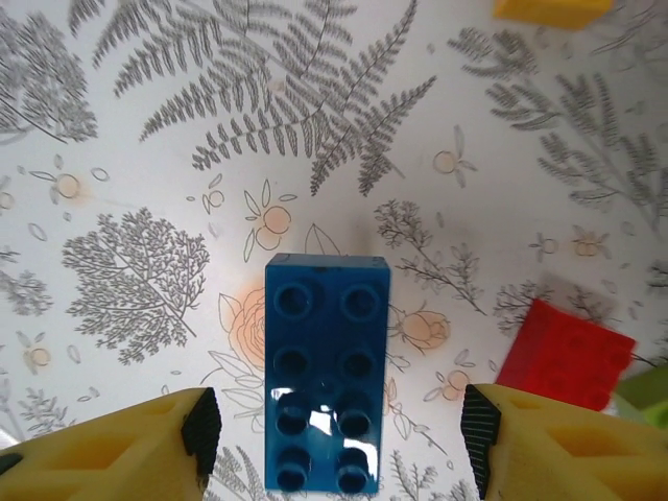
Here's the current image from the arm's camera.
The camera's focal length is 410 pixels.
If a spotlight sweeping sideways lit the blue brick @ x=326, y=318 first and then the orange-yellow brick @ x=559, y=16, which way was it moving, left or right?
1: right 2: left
1: right
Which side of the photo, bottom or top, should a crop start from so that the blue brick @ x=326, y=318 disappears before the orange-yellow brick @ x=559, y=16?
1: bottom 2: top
1: bottom
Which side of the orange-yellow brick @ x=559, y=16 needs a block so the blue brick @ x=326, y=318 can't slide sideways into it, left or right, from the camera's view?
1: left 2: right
1: left
